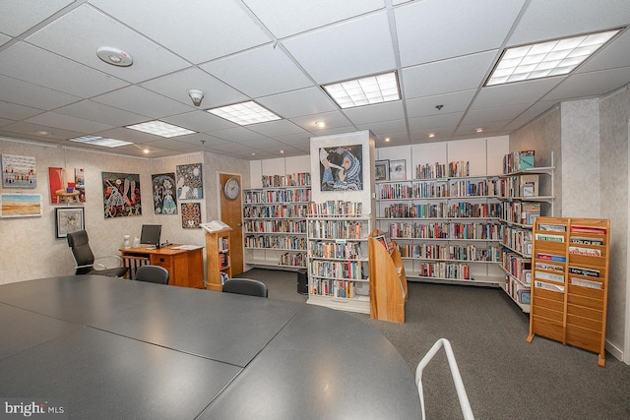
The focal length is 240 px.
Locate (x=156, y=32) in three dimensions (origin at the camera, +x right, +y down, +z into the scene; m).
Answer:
(-0.98, -1.09, 1.45)

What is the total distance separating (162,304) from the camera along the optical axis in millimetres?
1829

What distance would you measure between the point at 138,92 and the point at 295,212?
3.70 m

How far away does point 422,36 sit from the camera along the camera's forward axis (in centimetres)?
155

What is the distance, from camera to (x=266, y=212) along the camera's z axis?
18.9ft

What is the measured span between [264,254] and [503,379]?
495cm

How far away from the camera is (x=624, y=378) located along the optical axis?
208cm

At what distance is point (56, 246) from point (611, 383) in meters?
7.16

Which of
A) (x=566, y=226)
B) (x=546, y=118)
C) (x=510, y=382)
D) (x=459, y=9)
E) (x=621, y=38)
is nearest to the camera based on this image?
(x=459, y=9)

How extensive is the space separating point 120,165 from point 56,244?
176 cm

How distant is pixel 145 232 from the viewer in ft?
15.6

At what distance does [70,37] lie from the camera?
1469 mm

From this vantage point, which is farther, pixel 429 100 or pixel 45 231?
pixel 45 231

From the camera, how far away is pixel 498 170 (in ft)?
14.5

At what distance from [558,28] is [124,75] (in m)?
3.13

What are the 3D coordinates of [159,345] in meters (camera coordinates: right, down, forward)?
(-0.84, 0.74, 1.29)

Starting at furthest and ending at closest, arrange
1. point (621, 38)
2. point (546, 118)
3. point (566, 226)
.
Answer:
point (546, 118)
point (566, 226)
point (621, 38)

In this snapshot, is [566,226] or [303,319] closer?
[303,319]

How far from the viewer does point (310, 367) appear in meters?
1.10

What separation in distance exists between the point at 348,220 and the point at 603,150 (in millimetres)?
2977

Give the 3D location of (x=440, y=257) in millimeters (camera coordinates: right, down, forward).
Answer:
(2398, 903, 4516)

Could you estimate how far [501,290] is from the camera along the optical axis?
4191mm

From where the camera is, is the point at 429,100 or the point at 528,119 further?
the point at 528,119
